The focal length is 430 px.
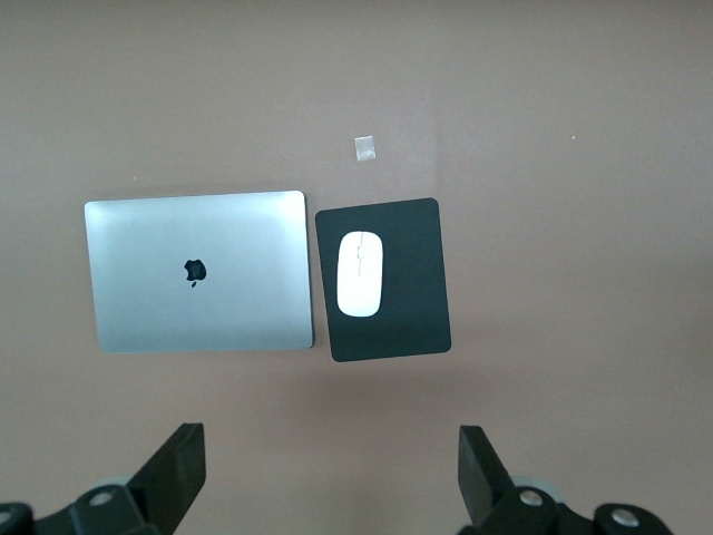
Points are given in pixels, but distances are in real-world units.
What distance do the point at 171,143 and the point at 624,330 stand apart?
2.148 feet

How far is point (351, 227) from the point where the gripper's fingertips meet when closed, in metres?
0.428

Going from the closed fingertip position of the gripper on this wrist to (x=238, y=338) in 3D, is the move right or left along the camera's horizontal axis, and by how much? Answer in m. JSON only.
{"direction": "left", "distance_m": 0.156}

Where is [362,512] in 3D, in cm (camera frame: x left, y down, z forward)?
(-0.4, 34.6, 62.0)

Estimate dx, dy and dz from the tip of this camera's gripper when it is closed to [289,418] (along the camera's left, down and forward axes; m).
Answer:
(0.090, 0.145, 0.446)

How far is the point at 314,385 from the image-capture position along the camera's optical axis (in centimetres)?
60.2

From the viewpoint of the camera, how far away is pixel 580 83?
1.766 feet

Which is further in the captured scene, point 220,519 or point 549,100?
point 220,519

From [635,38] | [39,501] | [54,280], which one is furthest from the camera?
[39,501]

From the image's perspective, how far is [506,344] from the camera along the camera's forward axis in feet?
1.909

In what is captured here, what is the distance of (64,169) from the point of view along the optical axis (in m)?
0.588

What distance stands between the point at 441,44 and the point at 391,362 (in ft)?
1.378

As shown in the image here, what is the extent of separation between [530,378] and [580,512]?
209mm

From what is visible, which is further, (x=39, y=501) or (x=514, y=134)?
(x=39, y=501)

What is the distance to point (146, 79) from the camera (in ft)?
1.862

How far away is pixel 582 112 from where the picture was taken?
542 mm

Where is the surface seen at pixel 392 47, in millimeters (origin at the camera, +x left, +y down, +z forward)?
(-42, -286, 546)

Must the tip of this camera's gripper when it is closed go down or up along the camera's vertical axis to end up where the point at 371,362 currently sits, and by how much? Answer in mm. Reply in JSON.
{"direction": "down", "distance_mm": 62}

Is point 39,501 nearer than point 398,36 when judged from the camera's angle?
No

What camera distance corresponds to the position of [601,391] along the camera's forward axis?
0.581 meters

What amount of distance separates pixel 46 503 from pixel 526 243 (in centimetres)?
79.6

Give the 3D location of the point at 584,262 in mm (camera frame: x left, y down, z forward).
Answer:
(-294, -13, 564)

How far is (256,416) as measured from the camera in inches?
24.09

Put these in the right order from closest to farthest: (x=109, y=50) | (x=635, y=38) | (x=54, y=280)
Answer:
(x=635, y=38) → (x=109, y=50) → (x=54, y=280)

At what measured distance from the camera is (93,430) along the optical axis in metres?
0.629

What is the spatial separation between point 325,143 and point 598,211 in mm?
365

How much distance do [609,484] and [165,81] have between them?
0.815m
